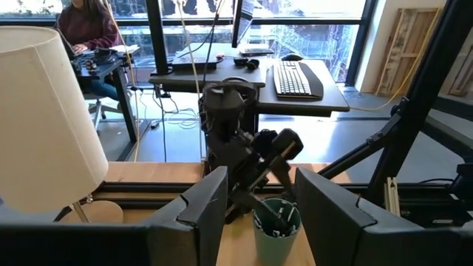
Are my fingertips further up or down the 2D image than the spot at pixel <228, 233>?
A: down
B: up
B: up
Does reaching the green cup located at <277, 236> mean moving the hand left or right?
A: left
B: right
B: right
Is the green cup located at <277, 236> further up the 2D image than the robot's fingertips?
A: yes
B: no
B: no
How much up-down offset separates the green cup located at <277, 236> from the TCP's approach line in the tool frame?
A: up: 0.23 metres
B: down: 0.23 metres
B: down: 0.23 metres
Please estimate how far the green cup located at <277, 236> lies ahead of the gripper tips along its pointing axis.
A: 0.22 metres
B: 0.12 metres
A: 0.22 metres
